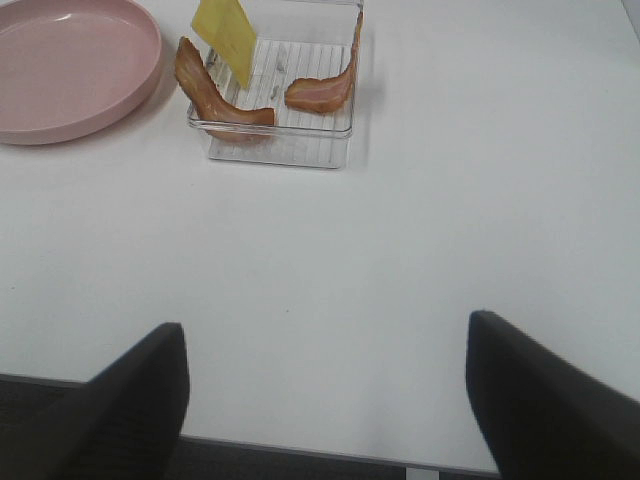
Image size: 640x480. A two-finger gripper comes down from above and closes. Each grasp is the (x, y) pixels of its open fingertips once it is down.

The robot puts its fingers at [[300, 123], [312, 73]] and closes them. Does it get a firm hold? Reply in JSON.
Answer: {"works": true}

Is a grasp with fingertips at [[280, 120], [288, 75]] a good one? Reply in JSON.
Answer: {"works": false, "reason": "slips"}

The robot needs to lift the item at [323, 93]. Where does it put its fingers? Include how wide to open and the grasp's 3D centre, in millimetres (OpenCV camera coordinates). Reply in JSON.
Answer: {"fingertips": [[335, 64], [371, 79]], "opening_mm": 39, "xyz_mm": [32, -141, 472]}

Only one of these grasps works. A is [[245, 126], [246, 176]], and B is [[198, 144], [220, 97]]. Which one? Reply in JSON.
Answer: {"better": "A", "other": "slips"}

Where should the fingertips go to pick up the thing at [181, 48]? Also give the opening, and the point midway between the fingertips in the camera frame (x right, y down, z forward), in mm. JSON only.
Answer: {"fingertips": [[243, 164], [250, 94]], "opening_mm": 83, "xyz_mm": [-62, -81, 428]}

